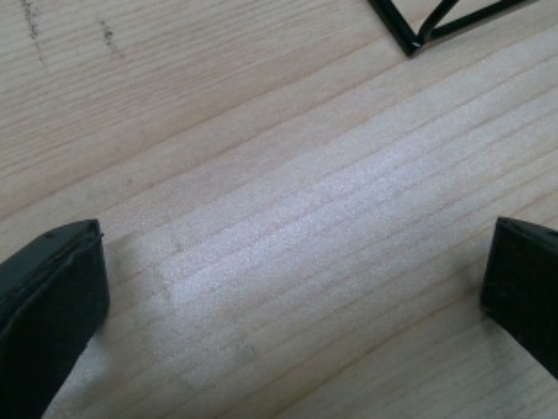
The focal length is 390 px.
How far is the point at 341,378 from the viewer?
0.314 ft

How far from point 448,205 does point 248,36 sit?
0.259ft

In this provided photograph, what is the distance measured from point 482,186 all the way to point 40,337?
4.41 inches

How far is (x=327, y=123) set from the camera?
11.5cm

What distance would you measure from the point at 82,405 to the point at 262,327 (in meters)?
0.048

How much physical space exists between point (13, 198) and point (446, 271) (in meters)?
0.120

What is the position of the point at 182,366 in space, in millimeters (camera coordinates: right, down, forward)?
(-24, 39, 95)

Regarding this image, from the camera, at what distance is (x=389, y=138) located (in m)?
0.114

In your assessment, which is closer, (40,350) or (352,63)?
(40,350)

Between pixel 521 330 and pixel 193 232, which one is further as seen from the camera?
pixel 193 232

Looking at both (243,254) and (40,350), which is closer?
(40,350)

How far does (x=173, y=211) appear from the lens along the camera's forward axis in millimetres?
105

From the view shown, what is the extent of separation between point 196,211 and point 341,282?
0.043 metres

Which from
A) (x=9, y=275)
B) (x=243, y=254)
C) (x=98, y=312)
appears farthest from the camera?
(x=243, y=254)

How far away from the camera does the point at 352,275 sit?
0.103 m

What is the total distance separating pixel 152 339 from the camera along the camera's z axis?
0.096 metres

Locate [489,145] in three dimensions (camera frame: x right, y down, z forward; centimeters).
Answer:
(6.0, -1.8, 11.5)

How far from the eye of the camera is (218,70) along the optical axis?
0.388 ft

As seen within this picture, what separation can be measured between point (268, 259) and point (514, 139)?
0.079 meters

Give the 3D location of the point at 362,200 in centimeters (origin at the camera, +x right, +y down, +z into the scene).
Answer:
(2.3, -0.2, 10.9)

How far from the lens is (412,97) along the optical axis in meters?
0.119

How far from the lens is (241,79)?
11.8cm

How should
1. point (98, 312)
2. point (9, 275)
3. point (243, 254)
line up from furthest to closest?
point (243, 254), point (98, 312), point (9, 275)
